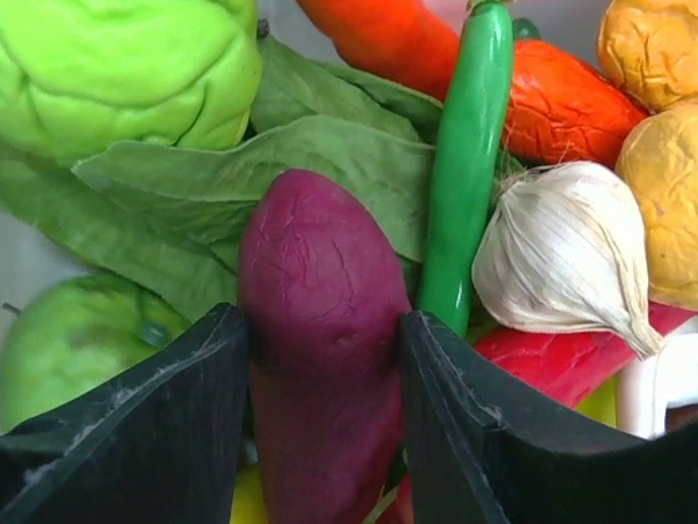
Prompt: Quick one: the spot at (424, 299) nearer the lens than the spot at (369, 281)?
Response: no

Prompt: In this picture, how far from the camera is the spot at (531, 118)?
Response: 17.5cm

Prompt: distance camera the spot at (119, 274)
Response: 16.1cm

